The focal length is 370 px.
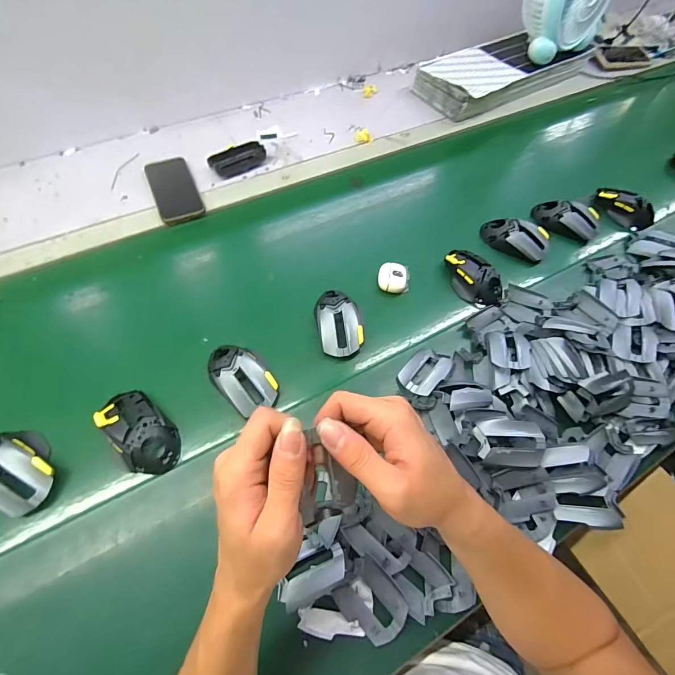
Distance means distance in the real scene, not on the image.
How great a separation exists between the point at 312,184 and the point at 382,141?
0.632ft

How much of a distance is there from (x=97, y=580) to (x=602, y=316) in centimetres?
74.1

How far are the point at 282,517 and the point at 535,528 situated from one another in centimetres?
37.4

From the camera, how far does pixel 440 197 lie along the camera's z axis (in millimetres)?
763

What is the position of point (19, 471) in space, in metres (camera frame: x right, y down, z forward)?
(-0.361, 0.152, 0.423)

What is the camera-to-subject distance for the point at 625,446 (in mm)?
489

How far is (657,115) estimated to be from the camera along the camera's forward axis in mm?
1022

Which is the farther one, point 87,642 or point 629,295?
point 629,295

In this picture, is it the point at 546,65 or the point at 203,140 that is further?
the point at 546,65

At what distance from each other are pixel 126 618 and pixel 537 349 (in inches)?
23.41

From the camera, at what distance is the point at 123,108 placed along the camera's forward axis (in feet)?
2.92

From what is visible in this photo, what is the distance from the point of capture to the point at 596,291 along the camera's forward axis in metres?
0.60

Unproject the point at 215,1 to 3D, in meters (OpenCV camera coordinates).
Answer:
(-0.281, -0.776, 0.862)

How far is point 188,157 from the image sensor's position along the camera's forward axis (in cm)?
72.1

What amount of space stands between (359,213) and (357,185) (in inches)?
2.38

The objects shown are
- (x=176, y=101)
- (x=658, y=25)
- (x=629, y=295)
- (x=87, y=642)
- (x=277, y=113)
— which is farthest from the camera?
(x=658, y=25)

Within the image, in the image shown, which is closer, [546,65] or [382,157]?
[382,157]

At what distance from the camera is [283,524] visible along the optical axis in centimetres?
21.7

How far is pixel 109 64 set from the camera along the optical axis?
0.83 meters

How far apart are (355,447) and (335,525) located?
0.788ft

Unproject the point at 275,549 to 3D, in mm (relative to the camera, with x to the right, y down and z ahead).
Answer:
(-36, 122, 216)

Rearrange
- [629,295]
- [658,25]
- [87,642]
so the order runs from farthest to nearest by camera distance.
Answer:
[658,25] → [629,295] → [87,642]

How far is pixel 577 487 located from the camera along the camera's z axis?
451 mm
